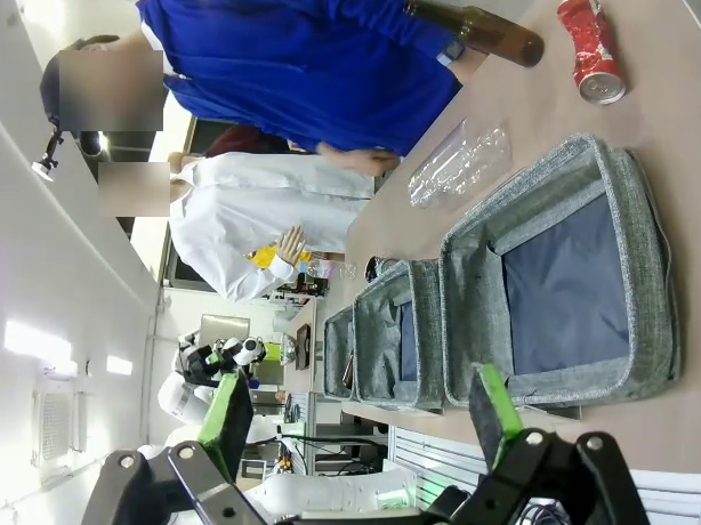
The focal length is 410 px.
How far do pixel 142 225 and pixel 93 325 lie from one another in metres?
2.307

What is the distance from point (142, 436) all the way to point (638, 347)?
5.421 metres

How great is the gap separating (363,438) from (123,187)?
2046 millimetres

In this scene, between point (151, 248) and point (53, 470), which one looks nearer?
point (53, 470)

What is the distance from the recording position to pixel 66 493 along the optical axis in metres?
2.193

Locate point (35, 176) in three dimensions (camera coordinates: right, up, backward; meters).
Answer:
(-2.002, 0.560, -2.049)

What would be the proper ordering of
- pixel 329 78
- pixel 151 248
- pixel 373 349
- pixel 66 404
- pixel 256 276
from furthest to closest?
1. pixel 151 248
2. pixel 66 404
3. pixel 256 276
4. pixel 373 349
5. pixel 329 78

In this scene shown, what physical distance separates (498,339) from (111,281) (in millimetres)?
4001

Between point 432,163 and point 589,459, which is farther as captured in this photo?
point 432,163

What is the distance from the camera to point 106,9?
376.1cm

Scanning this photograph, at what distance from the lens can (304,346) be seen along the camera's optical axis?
243.9 centimetres

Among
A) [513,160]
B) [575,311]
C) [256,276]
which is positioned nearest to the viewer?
[575,311]

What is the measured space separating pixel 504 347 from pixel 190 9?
2.504ft

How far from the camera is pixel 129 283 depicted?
414.7cm

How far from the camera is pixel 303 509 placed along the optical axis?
34.48 inches

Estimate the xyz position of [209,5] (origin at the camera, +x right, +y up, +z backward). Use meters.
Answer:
(-0.254, 0.468, -0.616)

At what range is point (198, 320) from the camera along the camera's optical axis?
5.319 metres

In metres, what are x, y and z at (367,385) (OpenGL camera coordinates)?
(0.033, -0.247, -0.806)

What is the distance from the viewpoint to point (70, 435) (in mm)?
2476

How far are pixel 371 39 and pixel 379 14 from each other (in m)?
0.073

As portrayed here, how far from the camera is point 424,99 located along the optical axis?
80.0cm

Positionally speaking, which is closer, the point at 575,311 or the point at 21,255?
the point at 575,311

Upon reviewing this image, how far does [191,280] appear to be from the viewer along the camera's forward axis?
5.335 metres
